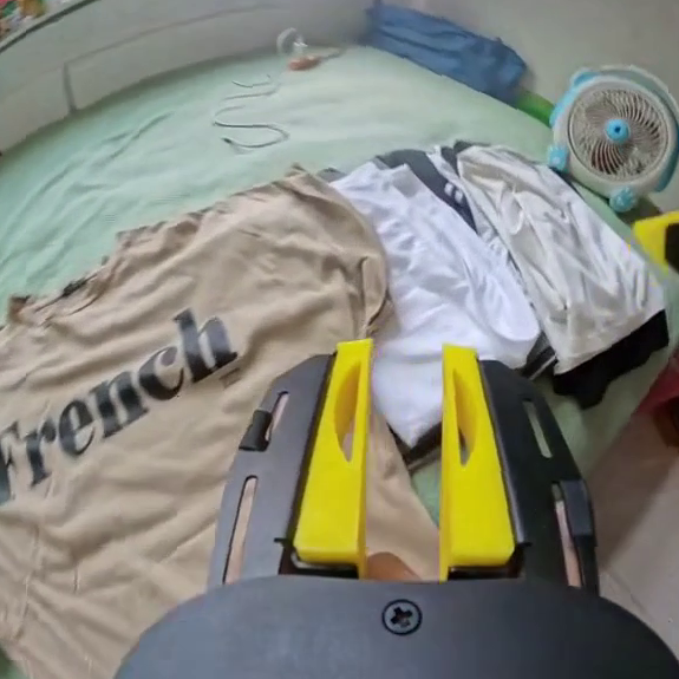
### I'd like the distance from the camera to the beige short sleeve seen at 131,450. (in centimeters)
The depth is 45.0 cm.

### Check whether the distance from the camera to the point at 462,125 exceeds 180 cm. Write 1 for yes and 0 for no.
0

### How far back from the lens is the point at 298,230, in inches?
Its depth is about 20.9 in.

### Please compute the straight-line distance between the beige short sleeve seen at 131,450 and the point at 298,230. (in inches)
16.9 in or so.

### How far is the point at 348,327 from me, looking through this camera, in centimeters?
Roughly 46.0 cm from the viewpoint.

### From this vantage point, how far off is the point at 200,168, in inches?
33.7 in.

